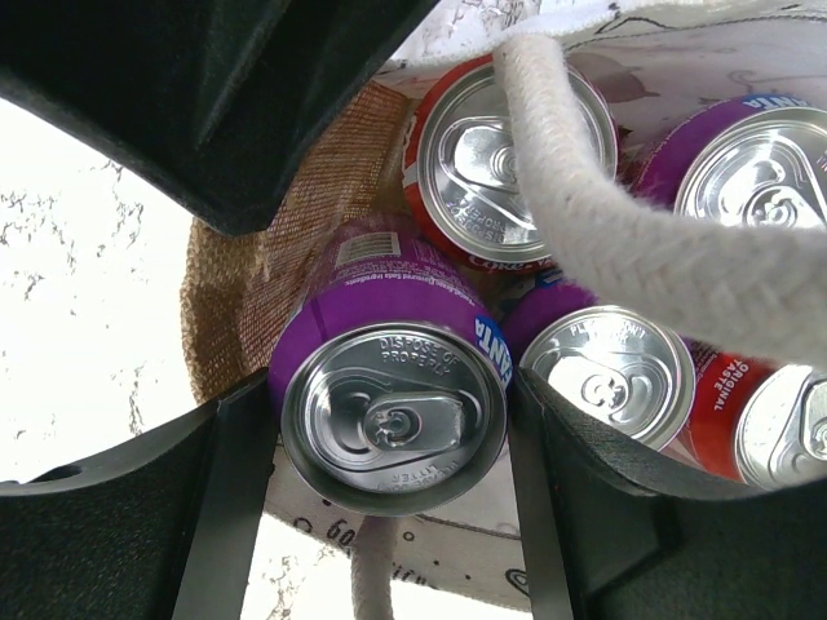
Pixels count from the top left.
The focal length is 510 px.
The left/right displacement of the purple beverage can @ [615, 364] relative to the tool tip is 6.5 cm to the right.
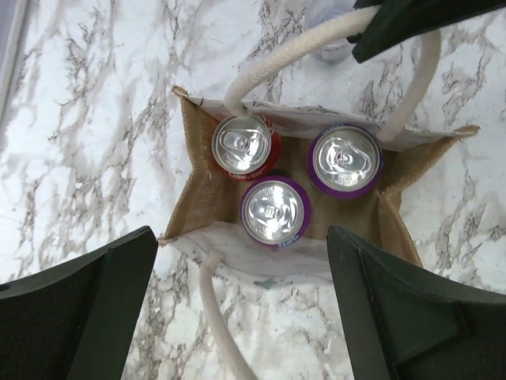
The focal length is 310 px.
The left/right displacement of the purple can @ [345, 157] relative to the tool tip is 8.2 cm to the right.
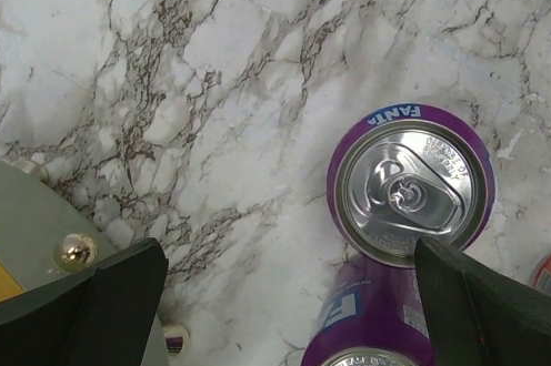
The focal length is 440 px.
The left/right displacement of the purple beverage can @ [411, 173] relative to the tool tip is 4.3 cm to the right.
